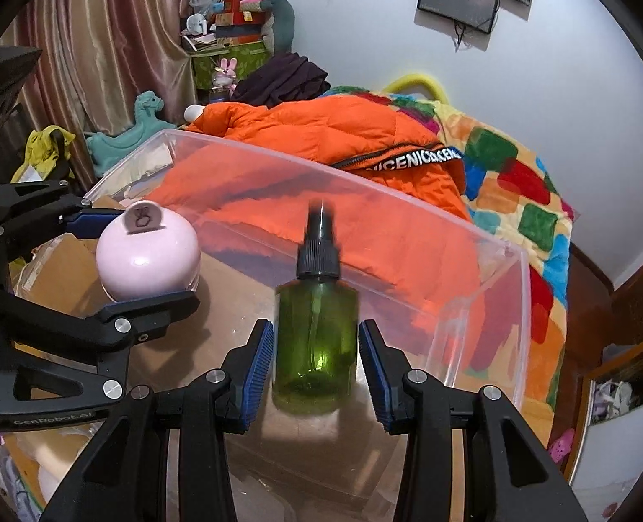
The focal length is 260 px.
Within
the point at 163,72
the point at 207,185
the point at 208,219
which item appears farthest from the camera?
the point at 163,72

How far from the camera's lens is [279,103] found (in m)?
0.68

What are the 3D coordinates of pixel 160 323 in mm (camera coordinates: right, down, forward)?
(-69, 27, 93)

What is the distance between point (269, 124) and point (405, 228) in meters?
0.18

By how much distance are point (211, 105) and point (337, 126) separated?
215mm

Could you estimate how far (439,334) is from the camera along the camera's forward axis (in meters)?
0.16

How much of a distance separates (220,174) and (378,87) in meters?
1.57

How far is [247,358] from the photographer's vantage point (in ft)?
0.28

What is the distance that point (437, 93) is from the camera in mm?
1144

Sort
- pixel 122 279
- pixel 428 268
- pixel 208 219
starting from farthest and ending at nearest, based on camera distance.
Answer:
pixel 208 219 > pixel 428 268 > pixel 122 279

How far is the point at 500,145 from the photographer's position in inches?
21.88

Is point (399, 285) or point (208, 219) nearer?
point (399, 285)

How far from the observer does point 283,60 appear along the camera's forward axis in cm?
71.8

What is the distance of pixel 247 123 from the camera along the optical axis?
1.001ft

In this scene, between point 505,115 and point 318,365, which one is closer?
point 318,365

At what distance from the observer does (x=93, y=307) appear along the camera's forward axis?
14.4 centimetres

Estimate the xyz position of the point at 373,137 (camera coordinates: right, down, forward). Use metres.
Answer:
(0.053, -0.122, 0.233)

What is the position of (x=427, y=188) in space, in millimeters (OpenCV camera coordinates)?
(116, -79, 257)

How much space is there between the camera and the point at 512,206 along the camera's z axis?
0.46 meters

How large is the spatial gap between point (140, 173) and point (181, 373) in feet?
0.47

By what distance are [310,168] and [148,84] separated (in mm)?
1867

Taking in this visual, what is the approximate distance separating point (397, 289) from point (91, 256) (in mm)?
268

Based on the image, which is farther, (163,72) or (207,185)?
(163,72)
